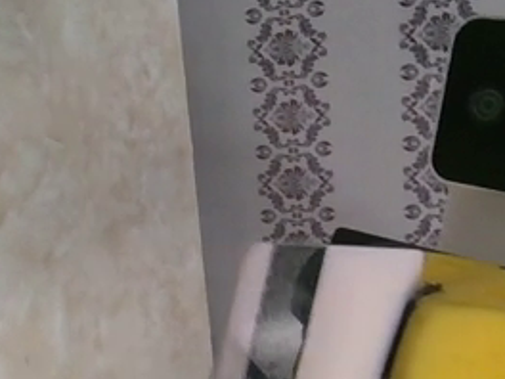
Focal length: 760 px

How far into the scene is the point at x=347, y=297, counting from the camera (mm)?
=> Relative to the camera, the point at x=347, y=297 sits at a depth of 106 mm.
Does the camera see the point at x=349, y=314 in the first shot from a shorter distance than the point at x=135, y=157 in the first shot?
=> Yes
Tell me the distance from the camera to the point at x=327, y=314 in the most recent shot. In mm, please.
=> The point at x=327, y=314 in the most recent shot is at a depth of 104 mm.
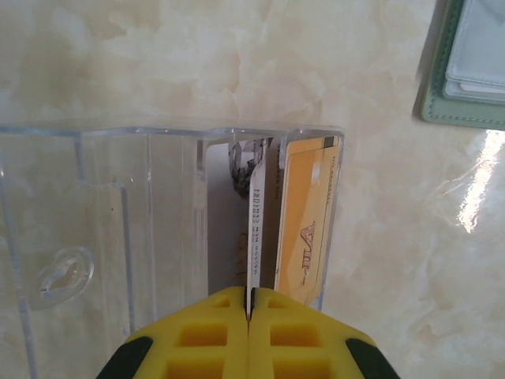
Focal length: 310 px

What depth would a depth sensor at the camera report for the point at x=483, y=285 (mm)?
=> Along the camera's viewing axis, the point at x=483, y=285 is 170 mm out.
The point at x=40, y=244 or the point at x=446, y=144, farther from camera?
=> Of the point at x=40, y=244 and the point at x=446, y=144, the camera is farther from the point at x=40, y=244.
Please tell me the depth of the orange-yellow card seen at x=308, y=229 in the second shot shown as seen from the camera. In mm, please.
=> The orange-yellow card seen at x=308, y=229 in the second shot shown is at a depth of 139 mm.
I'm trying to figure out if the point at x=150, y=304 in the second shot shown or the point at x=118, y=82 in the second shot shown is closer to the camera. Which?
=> Of the point at x=150, y=304 in the second shot shown and the point at x=118, y=82 in the second shot shown, nearest the camera position is the point at x=118, y=82 in the second shot shown.
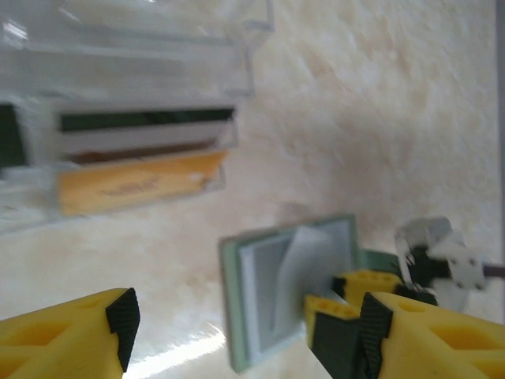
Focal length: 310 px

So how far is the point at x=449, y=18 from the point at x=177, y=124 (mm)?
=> The segment joining the point at x=449, y=18 and the point at x=177, y=124 has a length of 510 mm.
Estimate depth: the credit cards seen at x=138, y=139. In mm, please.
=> The scene depth at the credit cards seen at x=138, y=139 is 151 mm.
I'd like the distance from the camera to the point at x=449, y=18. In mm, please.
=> In camera coordinates, the point at x=449, y=18 has a depth of 463 mm.
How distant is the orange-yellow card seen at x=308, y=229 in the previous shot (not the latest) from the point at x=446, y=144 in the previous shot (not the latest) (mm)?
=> Measured in 3D, the distance from the point at x=446, y=144 in the previous shot (not the latest) to the orange-yellow card seen at x=308, y=229 in the previous shot (not the latest) is 84 mm.
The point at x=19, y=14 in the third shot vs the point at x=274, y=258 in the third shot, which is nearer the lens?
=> Comparing how far the point at x=19, y=14 in the third shot and the point at x=274, y=258 in the third shot are from the camera, the nearer is the point at x=19, y=14 in the third shot.
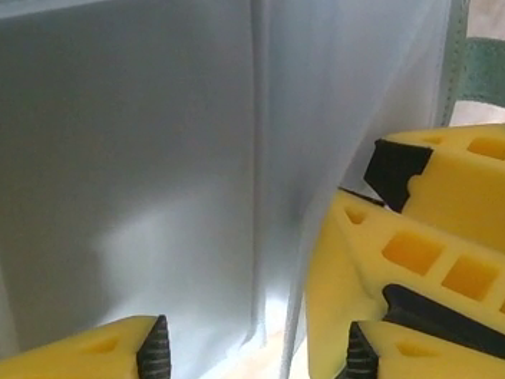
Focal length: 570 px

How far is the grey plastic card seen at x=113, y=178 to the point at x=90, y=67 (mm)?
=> Measured point to point, the grey plastic card seen at x=113, y=178 and the point at x=90, y=67 are 19 mm apart.
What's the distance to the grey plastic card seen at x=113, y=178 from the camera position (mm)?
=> The scene depth at the grey plastic card seen at x=113, y=178 is 93 mm.
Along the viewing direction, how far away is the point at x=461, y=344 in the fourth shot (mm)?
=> In camera coordinates, the point at x=461, y=344 in the fourth shot has a depth of 90 mm.
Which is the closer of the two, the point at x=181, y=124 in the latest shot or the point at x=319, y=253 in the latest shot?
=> Between the point at x=181, y=124 in the latest shot and the point at x=319, y=253 in the latest shot, the lens is nearest to the point at x=181, y=124 in the latest shot.
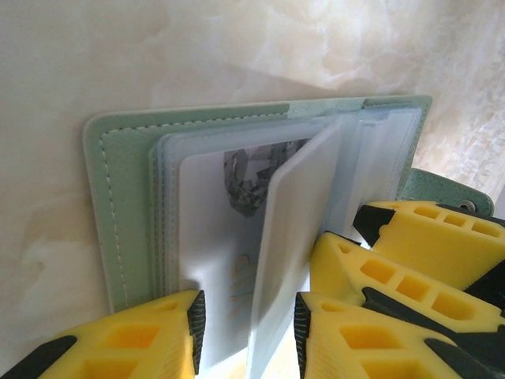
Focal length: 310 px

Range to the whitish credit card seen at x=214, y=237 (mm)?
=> Along the camera's viewing axis, the whitish credit card seen at x=214, y=237 is 89 mm out.
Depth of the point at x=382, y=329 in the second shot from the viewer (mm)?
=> In camera coordinates, the point at x=382, y=329 in the second shot has a depth of 185 mm.
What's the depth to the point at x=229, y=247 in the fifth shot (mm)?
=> Looking through the camera, the point at x=229, y=247 in the fifth shot is about 94 mm away.
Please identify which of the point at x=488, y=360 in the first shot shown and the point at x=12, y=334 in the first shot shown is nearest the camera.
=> Between the point at x=488, y=360 in the first shot shown and the point at x=12, y=334 in the first shot shown, the lens is nearest to the point at x=488, y=360 in the first shot shown.
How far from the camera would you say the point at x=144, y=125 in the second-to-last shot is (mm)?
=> The scene depth at the point at x=144, y=125 in the second-to-last shot is 92 mm.
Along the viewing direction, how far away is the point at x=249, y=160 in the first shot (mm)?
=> From the lens, the point at x=249, y=160 in the first shot is about 705 mm away.
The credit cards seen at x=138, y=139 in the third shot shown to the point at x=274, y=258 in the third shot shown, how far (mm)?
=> As the crow flies, the credit cards seen at x=138, y=139 in the third shot shown to the point at x=274, y=258 in the third shot shown is 153 mm.
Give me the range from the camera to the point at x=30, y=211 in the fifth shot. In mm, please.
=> The camera sees the point at x=30, y=211 in the fifth shot at a depth of 64 mm.
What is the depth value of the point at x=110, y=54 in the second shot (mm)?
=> Along the camera's viewing axis, the point at x=110, y=54 in the second shot is 163 mm out.
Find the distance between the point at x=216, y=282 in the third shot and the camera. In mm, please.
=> The depth of the point at x=216, y=282 in the third shot is 236 mm.
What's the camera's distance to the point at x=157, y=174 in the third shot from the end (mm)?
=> The distance between the lens and the point at x=157, y=174 in the third shot from the end is 174 mm.
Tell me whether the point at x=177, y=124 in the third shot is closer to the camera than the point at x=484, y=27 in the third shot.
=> Yes
